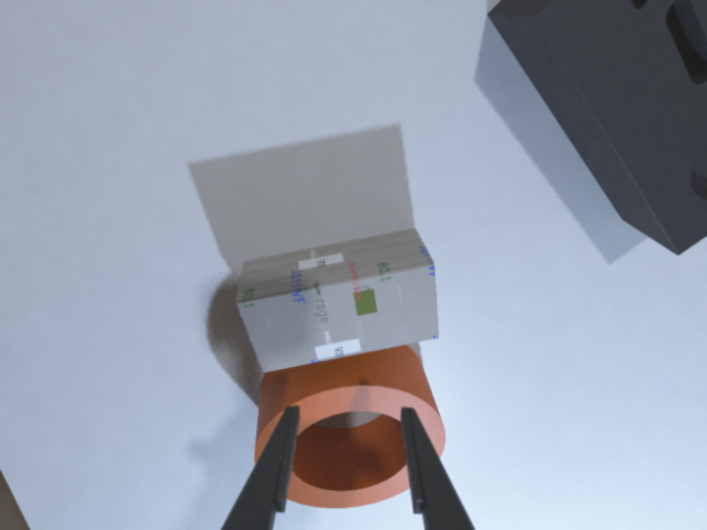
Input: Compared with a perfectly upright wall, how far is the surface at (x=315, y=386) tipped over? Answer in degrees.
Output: 0°
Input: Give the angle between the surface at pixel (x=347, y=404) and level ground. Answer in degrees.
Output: 0°
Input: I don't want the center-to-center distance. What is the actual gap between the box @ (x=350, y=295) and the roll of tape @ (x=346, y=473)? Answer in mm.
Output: 12 mm
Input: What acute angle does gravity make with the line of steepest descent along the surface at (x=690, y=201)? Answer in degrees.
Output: 90°
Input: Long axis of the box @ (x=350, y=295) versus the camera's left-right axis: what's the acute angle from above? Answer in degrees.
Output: 9°
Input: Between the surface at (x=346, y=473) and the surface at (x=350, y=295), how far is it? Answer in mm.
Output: 149 mm
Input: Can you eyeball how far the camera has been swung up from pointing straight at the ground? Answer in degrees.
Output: 32°
